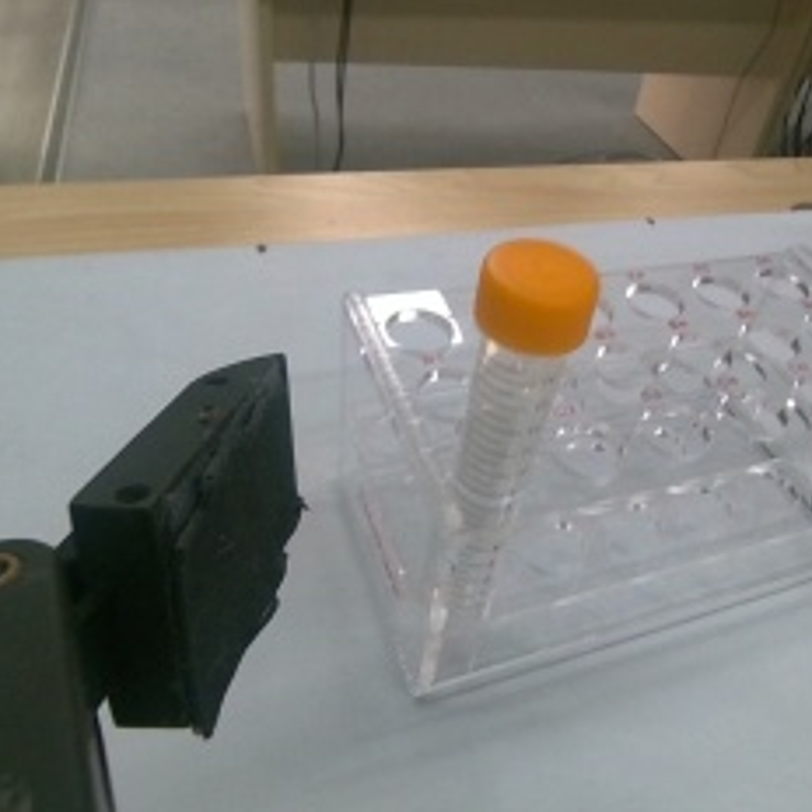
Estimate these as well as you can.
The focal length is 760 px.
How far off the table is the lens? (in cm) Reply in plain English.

The camera is 19.1 centimetres above the table.

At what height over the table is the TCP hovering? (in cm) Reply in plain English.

To bring its tips level with the table, the hand must descend 11.6 centimetres.

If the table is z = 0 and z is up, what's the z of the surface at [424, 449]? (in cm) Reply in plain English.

Relative to the table, the height of the surface at [424, 449] is 7.3 centimetres.

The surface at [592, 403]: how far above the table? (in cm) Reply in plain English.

The surface at [592, 403] is 6.9 centimetres above the table.

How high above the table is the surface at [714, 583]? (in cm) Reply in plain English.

Measured up from the table, the surface at [714, 583] is at 0.0 centimetres.

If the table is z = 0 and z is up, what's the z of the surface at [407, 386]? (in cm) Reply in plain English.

The surface at [407, 386] is 7.1 centimetres above the table.

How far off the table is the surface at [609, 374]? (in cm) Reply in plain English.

Relative to the table, the height of the surface at [609, 374] is 7.0 centimetres.

